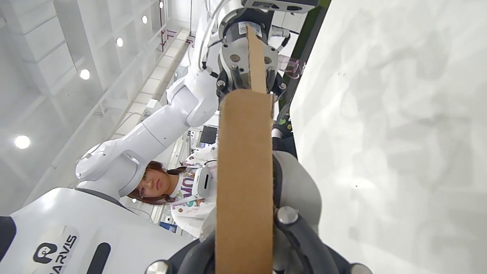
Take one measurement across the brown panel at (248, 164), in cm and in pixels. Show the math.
Physical size ≈ 2.1 cm
Edge pixels: (218, 164), (272, 165)
Size in the image = √((272 - 218)² + (165 - 164)²) = 54 px
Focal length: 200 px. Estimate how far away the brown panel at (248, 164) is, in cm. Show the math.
Depth = focal length · physical size / size in the image = 200 · 2.1 / 54 = 7.8 cm
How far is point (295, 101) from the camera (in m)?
0.653
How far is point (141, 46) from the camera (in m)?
5.548
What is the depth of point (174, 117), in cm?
49.9
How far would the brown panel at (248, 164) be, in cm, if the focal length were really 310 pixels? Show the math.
Depth = focal length · physical size / size in the image = 310 · 2.1 / 54 = 12.1 cm
